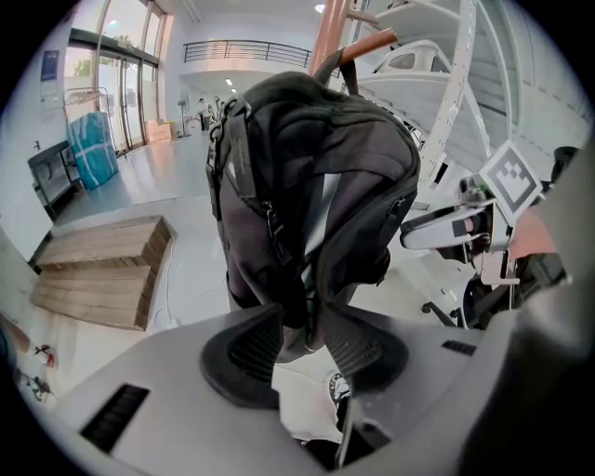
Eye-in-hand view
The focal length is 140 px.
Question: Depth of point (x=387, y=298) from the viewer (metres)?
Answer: Around 0.802 m.

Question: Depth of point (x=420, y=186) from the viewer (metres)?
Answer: Around 0.324 m.

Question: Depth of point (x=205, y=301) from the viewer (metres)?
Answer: Around 0.600 m.

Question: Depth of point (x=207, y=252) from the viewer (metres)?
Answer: Around 0.799 m.

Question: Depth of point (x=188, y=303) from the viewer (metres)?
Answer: Around 0.563 m.

